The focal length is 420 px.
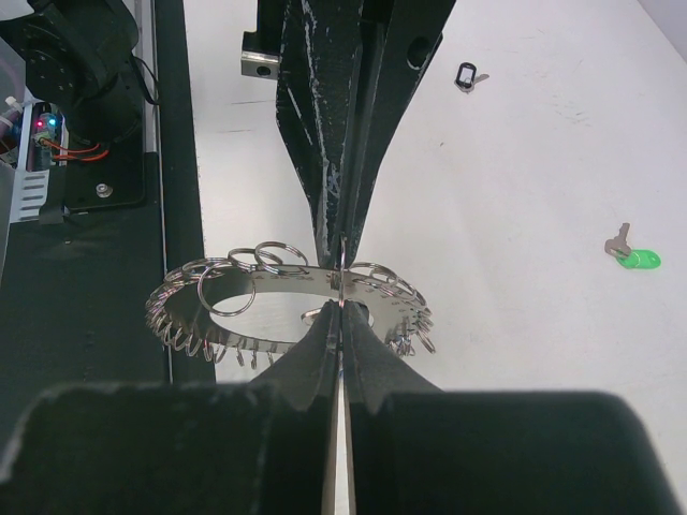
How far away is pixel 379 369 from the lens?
8.7cm

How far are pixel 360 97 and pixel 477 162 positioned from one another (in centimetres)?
36.7

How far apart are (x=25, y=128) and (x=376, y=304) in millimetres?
447

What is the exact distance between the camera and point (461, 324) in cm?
38.5

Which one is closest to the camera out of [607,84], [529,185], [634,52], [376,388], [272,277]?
[376,388]

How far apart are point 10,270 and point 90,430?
16.43 inches

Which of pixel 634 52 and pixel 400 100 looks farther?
pixel 634 52

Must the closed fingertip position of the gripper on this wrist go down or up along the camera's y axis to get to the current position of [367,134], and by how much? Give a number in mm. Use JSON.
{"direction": "up", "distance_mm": 61}

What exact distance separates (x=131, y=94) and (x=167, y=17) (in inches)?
7.51

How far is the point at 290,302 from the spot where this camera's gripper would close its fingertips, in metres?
0.230

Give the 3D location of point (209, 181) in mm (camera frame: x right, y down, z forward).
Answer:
(-136, -82, 421)

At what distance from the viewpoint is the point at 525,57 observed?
1.854 ft

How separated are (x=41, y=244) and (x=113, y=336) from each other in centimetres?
11.3

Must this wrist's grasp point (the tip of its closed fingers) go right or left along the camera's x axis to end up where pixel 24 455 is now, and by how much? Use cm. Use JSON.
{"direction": "left", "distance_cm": 2.2}

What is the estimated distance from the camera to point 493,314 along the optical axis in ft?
1.289

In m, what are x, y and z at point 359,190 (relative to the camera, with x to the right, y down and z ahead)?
(0.005, -0.026, 0.150)

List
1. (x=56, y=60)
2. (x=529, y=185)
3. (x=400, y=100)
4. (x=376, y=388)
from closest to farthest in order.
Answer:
(x=376, y=388) < (x=400, y=100) < (x=56, y=60) < (x=529, y=185)

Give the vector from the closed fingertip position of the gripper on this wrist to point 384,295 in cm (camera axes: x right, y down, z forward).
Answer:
(1.8, -0.4, 2.8)

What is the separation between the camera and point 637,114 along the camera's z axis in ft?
1.779

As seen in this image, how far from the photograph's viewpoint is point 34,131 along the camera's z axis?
42.4cm

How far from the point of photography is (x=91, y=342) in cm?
33.5

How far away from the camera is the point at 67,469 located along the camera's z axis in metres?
0.030

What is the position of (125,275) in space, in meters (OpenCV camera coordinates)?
(-0.192, 0.011, 0.363)

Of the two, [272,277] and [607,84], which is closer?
[272,277]

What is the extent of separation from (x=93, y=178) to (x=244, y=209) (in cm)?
14.4

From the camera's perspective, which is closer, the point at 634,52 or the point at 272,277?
the point at 272,277

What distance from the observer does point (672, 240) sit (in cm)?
45.8
